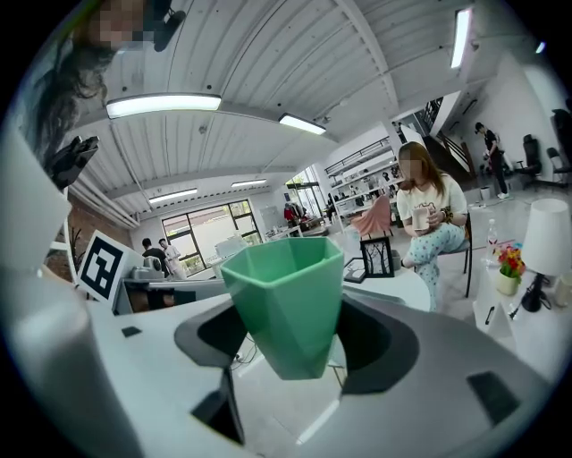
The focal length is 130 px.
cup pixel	column 283, row 286
